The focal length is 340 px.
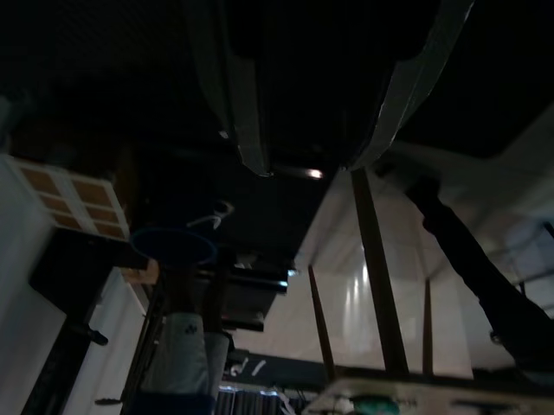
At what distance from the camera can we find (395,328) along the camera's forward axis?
27.95 inches

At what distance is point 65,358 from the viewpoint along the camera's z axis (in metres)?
0.99

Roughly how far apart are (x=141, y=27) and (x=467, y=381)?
90.9 cm

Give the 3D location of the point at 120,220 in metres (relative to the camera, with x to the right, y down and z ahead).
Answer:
(-0.455, 0.028, 1.021)

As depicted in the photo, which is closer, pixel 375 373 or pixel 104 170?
pixel 375 373

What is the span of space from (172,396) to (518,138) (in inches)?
52.08

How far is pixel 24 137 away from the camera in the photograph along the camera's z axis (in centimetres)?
87.6

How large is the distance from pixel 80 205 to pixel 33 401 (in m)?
0.54

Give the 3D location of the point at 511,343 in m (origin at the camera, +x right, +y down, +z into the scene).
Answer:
(0.716, 0.401, 1.029)

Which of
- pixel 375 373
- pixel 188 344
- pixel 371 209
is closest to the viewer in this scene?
pixel 375 373

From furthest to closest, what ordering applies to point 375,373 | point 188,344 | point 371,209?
point 188,344 → point 371,209 → point 375,373

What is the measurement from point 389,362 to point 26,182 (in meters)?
0.99

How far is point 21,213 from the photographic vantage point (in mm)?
969

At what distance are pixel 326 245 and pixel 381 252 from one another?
838mm

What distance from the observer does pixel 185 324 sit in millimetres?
1193

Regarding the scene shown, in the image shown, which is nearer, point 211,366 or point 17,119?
point 17,119

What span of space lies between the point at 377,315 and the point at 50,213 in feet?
3.15

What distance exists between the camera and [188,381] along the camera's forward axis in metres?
1.13

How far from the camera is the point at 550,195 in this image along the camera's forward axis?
3.975 ft

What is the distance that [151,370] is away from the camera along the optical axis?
1.12 metres

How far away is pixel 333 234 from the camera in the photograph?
1.55 m

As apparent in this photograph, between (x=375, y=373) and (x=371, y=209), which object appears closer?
(x=375, y=373)

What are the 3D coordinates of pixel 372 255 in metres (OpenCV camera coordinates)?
(0.226, 0.102, 0.796)
